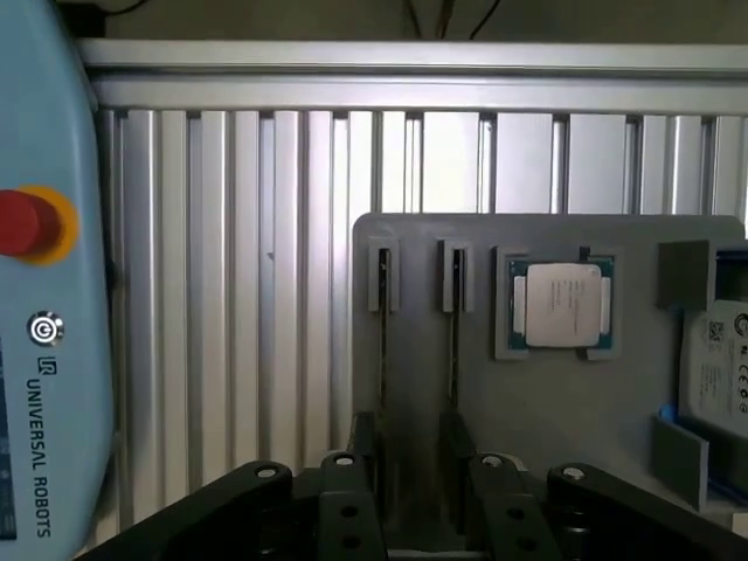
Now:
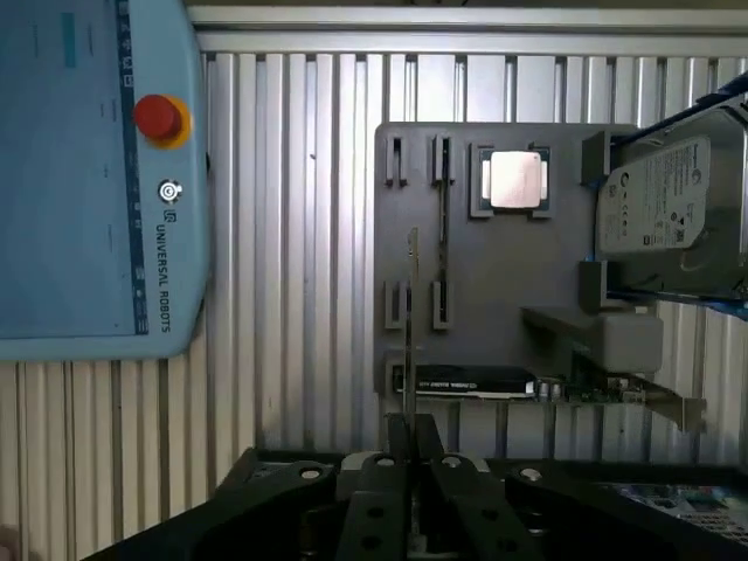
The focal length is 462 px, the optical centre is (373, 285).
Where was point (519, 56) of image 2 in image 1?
[573, 115]
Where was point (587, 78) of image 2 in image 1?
[672, 146]
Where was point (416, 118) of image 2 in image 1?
[421, 200]
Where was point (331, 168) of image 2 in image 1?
[297, 272]
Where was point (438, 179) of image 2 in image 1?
[447, 307]
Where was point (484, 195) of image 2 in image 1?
[516, 328]
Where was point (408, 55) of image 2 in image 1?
[409, 112]
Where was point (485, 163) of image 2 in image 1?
[518, 280]
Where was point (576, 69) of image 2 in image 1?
[657, 133]
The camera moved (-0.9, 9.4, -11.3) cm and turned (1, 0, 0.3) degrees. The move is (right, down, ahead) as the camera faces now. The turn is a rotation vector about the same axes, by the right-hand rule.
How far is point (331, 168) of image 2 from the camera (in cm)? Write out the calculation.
Match in image 1: (297, 272)
Lens distortion: small
Corrected for the turn = (297, 272) rotated by (-1, 0, -0.3) degrees = (297, 280)
Parallax in y = 280 − 168 = 112 px
Pixels from centre = 280 − 285 = -5 px
Depth = (focal length × move down − pixels from centre × move ahead) ÷ parallax = (462 × 9.4 − (-5) × (-11.3)) ÷ 112 = (4342.8 − 56.5) ÷ 112 = 4286.3 ÷ 112 = 38.3 cm
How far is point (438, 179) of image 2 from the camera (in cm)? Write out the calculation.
Match in image 1: (447, 307)
Lens distortion: small
Corrected for the turn = (447, 307) rotated by (-1, 0, -0.3) degrees = (447, 315)
Parallax in y = 315 − 179 = 136 px
Pixels from centre = 315 − 285 = 30 px
Depth = (focal length × move down − pixels from centre × move ahead) ÷ parallax = (462 × 9.4 − 30 × (-11.3)) ÷ 136 = (4342.8 − (-339)) ÷ 136 = 4681.8 ÷ 136 = 34.4 cm
